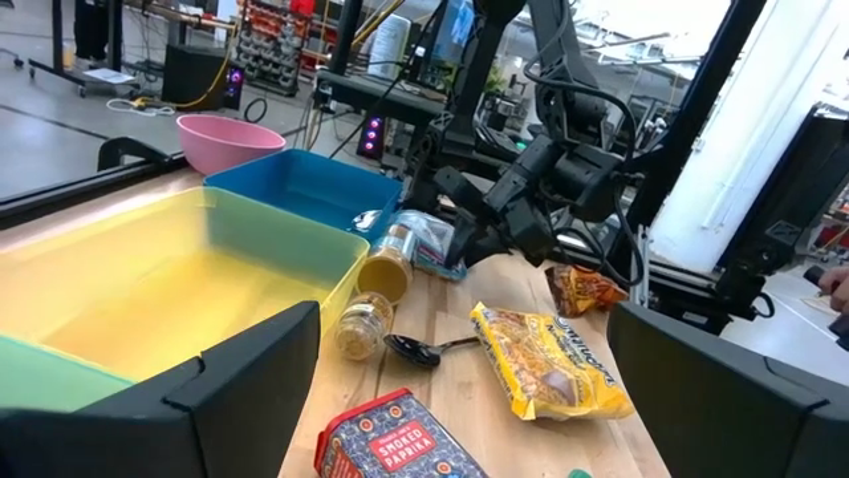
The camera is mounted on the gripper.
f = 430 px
**From the tips of the fingers, how far is it to the jar at column 385, row 266 (cm)? Just the number.**
33.1

